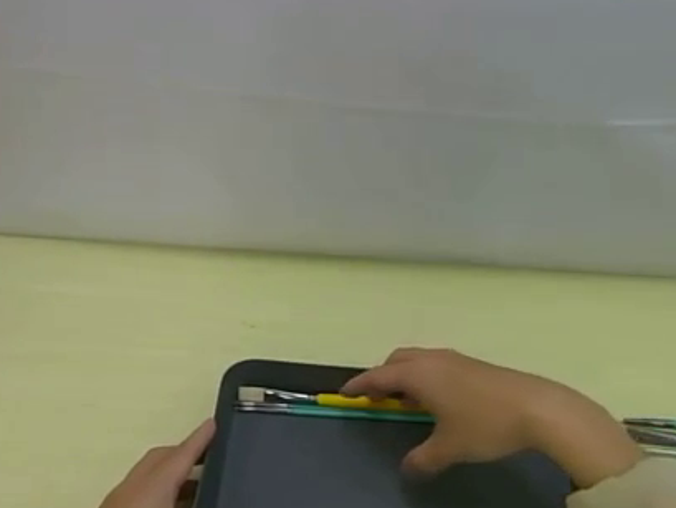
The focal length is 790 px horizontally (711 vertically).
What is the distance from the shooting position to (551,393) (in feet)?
1.60

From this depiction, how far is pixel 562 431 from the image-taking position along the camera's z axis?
472 millimetres

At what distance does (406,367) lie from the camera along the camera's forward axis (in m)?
0.56

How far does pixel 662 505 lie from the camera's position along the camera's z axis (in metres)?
0.43

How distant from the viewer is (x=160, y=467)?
1.742 feet
